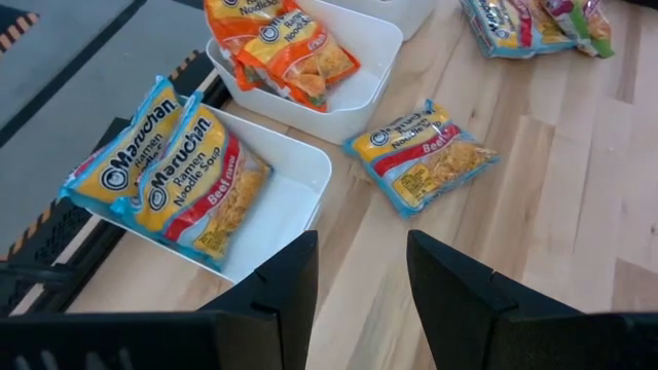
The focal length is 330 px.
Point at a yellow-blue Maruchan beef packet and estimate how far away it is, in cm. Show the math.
Location: (101, 180)
Endpoints: (82, 207), (178, 100)
Size in pixels = sqrt((178 - 82)^2 + (207 - 100)^2) = 144 px
Real size: about 12.4 cm
Depth = focal length * real size / size in pixels = 330 * 12.4 / 144 = 28.4 cm
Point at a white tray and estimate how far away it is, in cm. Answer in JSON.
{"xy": [368, 36], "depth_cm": 41.3}
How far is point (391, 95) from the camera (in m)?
0.449
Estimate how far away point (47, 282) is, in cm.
31.9
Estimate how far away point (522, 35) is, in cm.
45.3
